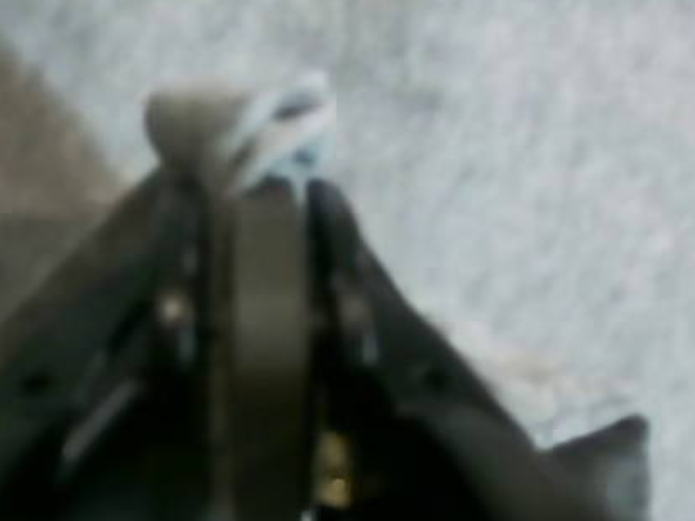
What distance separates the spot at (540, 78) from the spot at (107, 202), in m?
Estimated: 0.092 m.
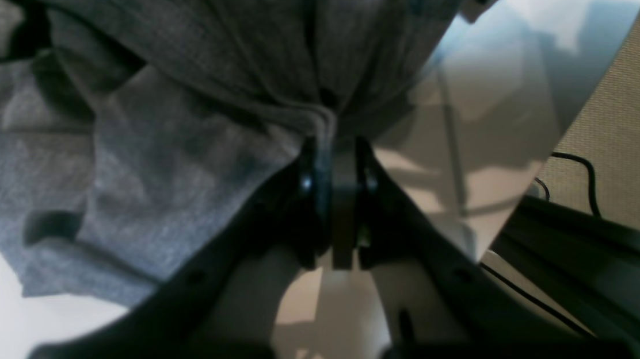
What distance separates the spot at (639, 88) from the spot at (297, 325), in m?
Estimated: 1.128 m.
